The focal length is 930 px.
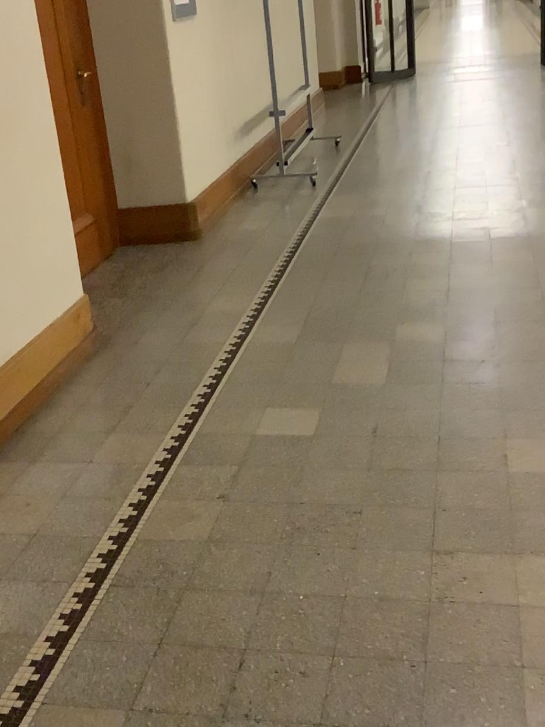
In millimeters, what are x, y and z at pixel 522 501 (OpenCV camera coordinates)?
(677, 370, 2575)

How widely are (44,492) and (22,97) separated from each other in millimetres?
1481

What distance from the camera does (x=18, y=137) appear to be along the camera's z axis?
11.0 feet

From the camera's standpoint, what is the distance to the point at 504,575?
90.2 inches

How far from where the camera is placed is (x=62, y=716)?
2.01m

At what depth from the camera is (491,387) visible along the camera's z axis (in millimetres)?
3245

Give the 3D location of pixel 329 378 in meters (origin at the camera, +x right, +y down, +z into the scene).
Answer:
(0.21, 0.05, 3.44)

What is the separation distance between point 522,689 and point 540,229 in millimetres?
3327

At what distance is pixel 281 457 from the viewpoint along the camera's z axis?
2.94 metres

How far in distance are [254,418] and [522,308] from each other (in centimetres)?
135

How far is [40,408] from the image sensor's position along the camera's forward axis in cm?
342

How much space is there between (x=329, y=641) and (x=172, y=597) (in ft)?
1.40

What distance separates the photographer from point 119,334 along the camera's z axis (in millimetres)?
4043

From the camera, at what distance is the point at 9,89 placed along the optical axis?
3277mm

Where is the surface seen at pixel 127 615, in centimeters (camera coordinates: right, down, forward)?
(-35, 60, 230)

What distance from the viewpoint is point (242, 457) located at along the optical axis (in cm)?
297
